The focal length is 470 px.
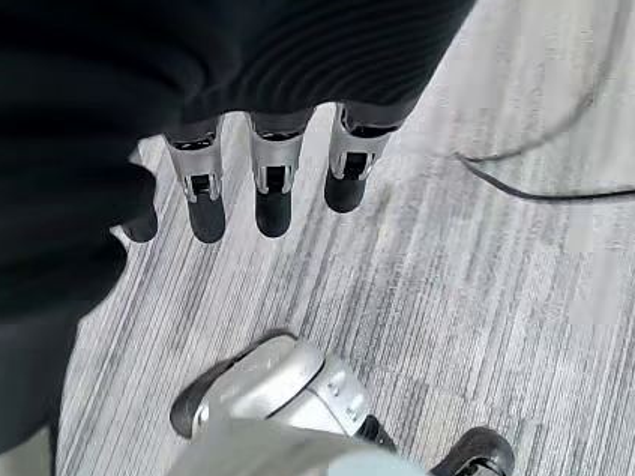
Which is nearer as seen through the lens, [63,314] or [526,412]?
[63,314]

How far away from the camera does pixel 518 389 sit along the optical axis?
0.655 metres

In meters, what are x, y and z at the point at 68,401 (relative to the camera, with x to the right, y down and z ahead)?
(-0.308, 0.204, 0.544)

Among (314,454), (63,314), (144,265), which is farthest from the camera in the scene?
(144,265)

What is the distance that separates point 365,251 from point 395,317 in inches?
3.61

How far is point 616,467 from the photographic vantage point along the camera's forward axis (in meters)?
0.672

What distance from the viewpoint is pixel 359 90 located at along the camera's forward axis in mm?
97

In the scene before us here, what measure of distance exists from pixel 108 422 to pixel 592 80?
767mm

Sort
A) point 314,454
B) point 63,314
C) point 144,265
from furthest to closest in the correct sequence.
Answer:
point 144,265
point 314,454
point 63,314

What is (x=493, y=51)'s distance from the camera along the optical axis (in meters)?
0.689

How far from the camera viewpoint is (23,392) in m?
0.071

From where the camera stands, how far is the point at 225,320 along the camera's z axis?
58.4 centimetres

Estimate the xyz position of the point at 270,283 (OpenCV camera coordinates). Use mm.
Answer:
(-59, 57, 598)

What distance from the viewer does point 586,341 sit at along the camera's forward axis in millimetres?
676

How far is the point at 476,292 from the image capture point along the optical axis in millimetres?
653

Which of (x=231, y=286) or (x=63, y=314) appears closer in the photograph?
(x=63, y=314)

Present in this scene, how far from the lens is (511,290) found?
66.3 centimetres

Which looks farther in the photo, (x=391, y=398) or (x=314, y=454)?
(x=391, y=398)

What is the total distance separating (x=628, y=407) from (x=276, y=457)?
0.679 m

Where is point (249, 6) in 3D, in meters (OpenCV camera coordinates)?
(-0.010, -0.033, 0.068)

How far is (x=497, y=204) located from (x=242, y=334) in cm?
37.1

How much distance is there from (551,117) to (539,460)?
1.448 feet

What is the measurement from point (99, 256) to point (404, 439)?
0.622 m
